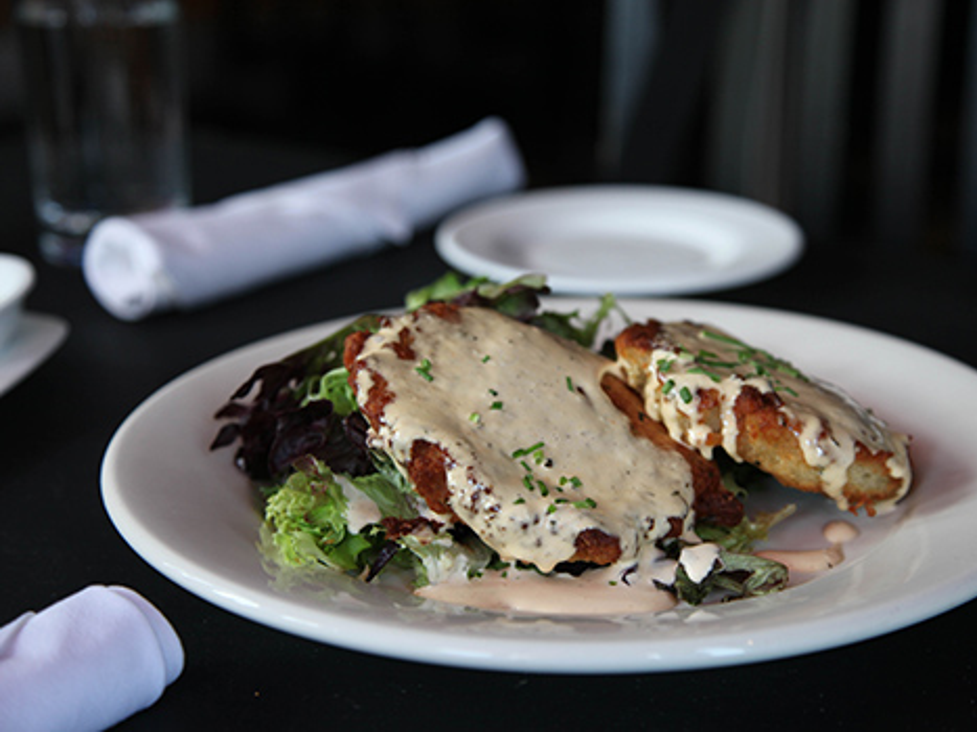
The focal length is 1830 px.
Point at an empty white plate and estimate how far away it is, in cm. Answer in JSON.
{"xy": [620, 241], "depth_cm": 88.2}
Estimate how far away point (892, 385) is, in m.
0.596
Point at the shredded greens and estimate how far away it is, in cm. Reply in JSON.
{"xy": [346, 471], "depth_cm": 53.7}
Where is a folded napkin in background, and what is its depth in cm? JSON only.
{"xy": [293, 222], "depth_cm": 81.1}
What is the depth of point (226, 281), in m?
0.759
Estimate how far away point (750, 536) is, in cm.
52.0
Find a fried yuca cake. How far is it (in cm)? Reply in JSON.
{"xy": [526, 438], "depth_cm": 50.2}
